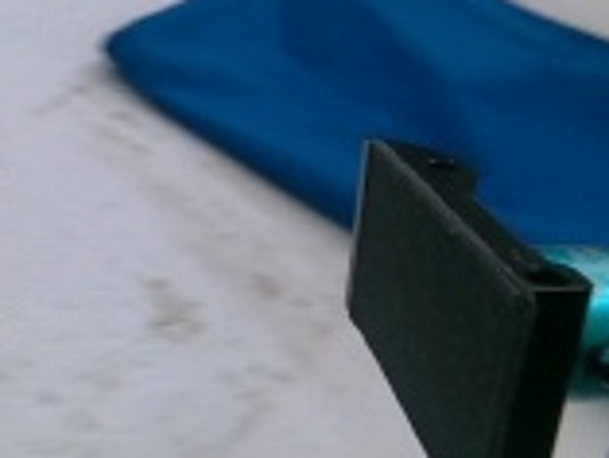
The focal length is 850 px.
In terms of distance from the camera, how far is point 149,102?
294 mm

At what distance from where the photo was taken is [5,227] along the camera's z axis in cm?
23.2

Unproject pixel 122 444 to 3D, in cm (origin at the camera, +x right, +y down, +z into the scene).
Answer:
(-4.3, 5.1, 19.6)

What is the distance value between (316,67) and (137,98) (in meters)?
0.075

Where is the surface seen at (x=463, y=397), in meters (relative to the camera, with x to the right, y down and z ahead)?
(0.015, 0.017, 0.090)

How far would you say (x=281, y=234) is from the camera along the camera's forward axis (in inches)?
10.41

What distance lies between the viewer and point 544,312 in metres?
0.081

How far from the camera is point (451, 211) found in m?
0.095

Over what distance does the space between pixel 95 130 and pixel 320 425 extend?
123 mm

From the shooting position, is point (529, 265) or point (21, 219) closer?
point (529, 265)

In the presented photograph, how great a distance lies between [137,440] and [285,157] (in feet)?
0.391

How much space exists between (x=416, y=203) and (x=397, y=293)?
1.1 cm

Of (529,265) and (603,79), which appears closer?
(529,265)

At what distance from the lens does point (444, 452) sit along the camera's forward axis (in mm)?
94

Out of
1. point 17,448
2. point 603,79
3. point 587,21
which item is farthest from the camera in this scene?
point 587,21

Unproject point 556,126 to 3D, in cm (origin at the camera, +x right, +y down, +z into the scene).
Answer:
(9.2, -3.9, 35.0)

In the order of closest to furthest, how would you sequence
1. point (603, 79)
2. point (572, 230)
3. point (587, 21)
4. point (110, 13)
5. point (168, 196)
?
point (168, 196), point (572, 230), point (110, 13), point (603, 79), point (587, 21)

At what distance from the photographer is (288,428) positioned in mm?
215

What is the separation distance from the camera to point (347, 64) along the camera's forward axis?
1.118ft

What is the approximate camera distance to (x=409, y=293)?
0.333ft

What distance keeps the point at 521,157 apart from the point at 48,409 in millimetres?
200

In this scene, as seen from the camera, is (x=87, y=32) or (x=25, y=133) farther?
(x=87, y=32)

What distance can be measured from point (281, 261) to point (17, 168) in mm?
85
